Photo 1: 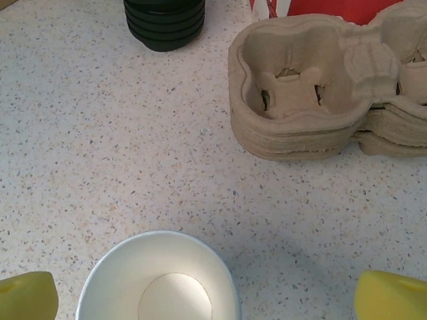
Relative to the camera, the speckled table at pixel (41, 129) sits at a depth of 13.3 inches.
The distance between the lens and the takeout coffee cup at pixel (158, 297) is 10.7 inches.
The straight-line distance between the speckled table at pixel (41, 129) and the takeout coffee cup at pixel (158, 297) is 8.3 inches.
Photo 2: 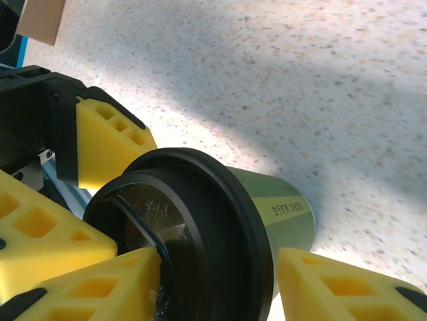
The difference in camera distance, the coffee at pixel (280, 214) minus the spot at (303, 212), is -1.3 inches.
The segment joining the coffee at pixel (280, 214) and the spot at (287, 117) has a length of 3.5 inches.
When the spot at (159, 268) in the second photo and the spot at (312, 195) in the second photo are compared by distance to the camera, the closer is the spot at (159, 268) in the second photo.
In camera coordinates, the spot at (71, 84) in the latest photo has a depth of 5.6 inches.
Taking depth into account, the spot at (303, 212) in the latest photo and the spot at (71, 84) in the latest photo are 6.0 inches apart.
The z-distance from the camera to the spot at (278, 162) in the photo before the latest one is 12.8 inches.
